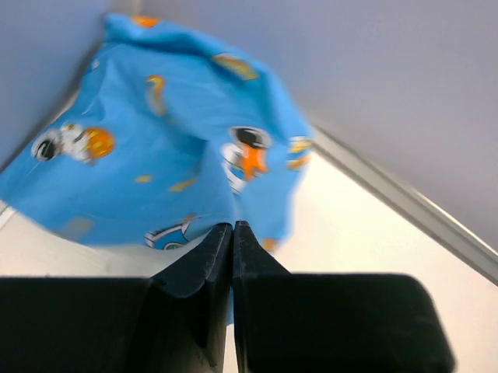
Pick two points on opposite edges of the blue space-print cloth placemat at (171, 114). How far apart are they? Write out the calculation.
True size ≈ 20.4 cm
Edge pixels: (129, 243), (199, 33)
Size in the image = √((199 − 129)² + (243 − 33)²) = 221 px
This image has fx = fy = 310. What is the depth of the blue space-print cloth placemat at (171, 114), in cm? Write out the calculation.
Distance = focal length × true size / size in the image = 310 × 20.4 / 221 = 28.6 cm
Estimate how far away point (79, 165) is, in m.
0.261
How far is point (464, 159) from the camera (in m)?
0.331
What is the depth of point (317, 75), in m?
0.336
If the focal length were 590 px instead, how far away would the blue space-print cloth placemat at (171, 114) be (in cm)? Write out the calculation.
Distance = focal length × true size / size in the image = 590 × 20.4 / 221 = 54.5 cm
